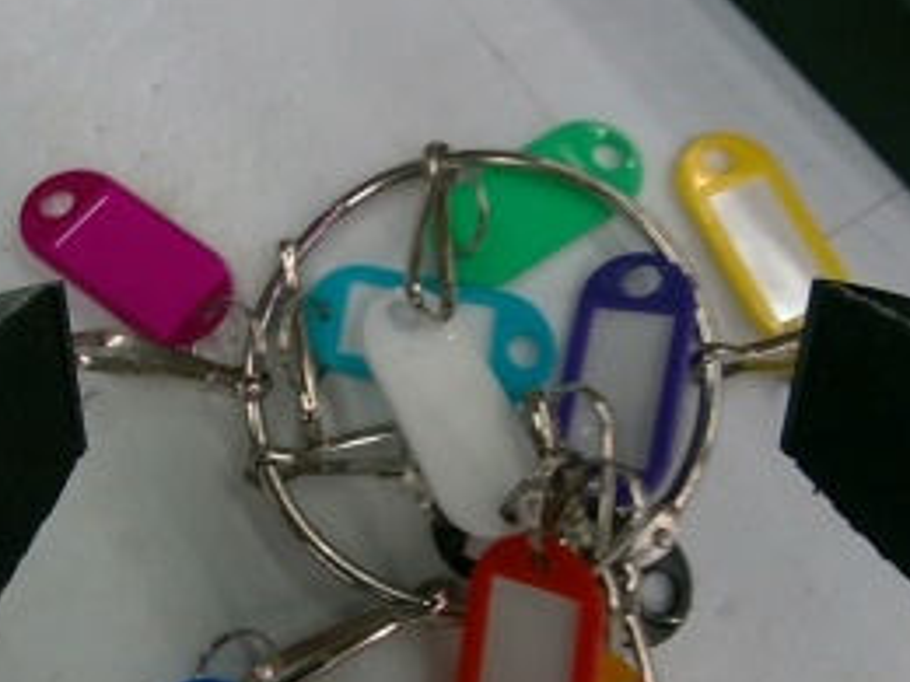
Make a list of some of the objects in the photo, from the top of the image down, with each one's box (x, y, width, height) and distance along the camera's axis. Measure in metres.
green key tag: [452, 122, 192, 165]; 0.153 m
yellow key tag: [676, 133, 171, 203]; 0.153 m
silver metal clasp: [406, 143, 52, 179]; 0.150 m
magenta key tag: [21, 171, 210, 175]; 0.147 m
purple key tag: [560, 252, 136, 238]; 0.145 m
blue key tag: [304, 266, 252, 136]; 0.146 m
white key tag: [364, 290, 172, 249]; 0.132 m
silver metal clasp: [74, 329, 196, 70]; 0.144 m
silver metal clasp: [696, 332, 106, 46]; 0.142 m

